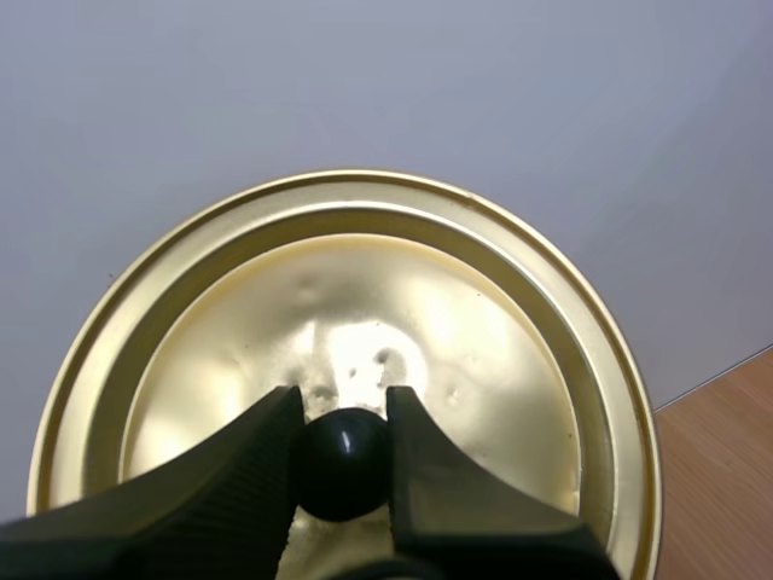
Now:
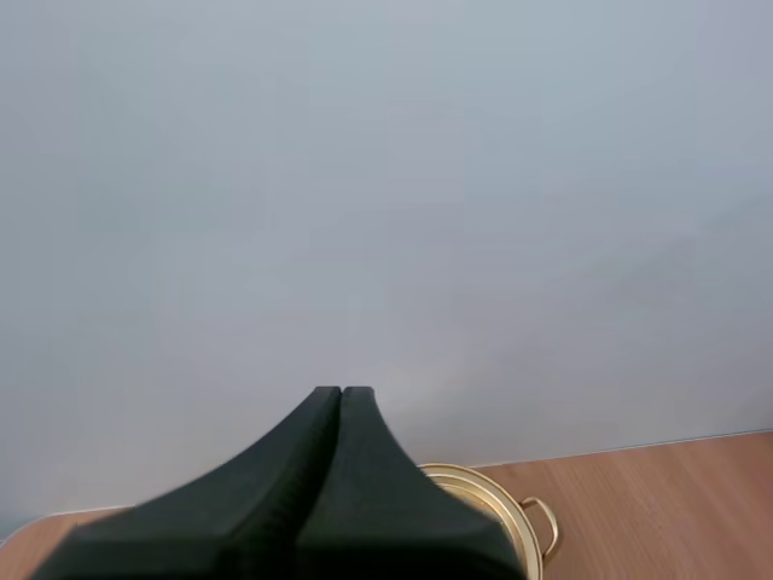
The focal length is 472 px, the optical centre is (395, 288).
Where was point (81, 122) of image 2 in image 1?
out of view
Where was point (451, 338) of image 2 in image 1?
hidden
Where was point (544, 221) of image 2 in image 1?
hidden
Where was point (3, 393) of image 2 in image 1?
out of view
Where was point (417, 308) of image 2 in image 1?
hidden
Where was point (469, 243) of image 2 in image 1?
hidden
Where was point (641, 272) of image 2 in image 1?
[624, 218]
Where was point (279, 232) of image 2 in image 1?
hidden
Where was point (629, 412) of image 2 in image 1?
[668, 365]
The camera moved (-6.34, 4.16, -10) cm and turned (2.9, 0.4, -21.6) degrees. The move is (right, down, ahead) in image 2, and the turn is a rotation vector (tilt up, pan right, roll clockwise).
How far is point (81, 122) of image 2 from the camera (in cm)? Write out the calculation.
Same point in image 1: out of view, so can't triangulate
Depth by eye ≈ 26.8 cm
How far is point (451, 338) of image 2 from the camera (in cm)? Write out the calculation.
Same point in image 1: hidden, so can't triangulate
Depth by eye ≈ 42.3 cm
